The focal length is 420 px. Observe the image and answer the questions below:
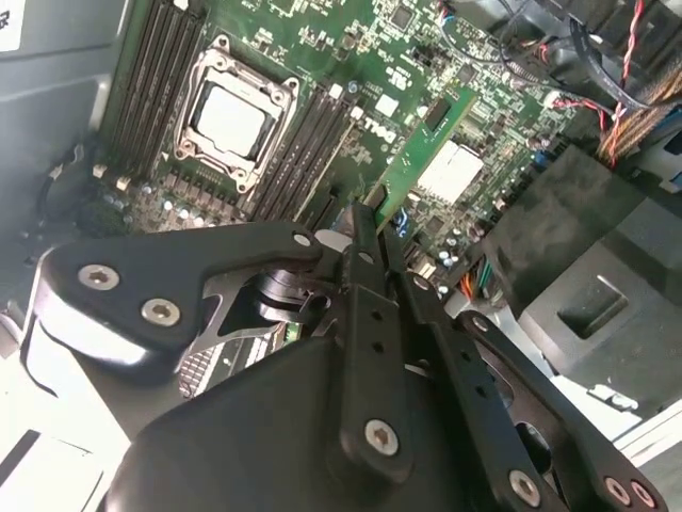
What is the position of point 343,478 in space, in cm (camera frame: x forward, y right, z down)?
(6.3, 0.1, 3.4)

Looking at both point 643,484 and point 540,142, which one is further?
point 540,142

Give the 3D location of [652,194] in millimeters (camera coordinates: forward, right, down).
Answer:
(225, 169, -31)

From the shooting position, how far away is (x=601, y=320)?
22.7 cm

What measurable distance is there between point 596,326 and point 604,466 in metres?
0.164

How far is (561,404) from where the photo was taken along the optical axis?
0.333ft

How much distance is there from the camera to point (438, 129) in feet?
0.509

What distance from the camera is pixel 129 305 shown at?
7.2 cm

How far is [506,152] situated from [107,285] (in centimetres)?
31.2

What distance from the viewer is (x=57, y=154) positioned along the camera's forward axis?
303 millimetres

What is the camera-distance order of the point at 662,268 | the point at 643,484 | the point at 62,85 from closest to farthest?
the point at 643,484
the point at 662,268
the point at 62,85

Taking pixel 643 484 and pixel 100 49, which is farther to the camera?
pixel 100 49

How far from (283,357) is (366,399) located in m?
0.019

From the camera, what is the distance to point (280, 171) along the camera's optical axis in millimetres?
339

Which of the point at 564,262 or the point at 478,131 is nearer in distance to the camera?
the point at 564,262

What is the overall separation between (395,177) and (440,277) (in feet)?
0.752

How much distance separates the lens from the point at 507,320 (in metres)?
0.303

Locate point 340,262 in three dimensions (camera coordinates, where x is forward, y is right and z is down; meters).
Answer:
(0.126, 0.000, 0.003)

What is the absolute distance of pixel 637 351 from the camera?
0.221 m

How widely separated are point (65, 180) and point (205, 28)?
0.161 m

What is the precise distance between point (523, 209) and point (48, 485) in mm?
1789

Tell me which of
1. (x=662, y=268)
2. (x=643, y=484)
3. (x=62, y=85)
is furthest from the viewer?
(x=62, y=85)

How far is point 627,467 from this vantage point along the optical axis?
0.296ft
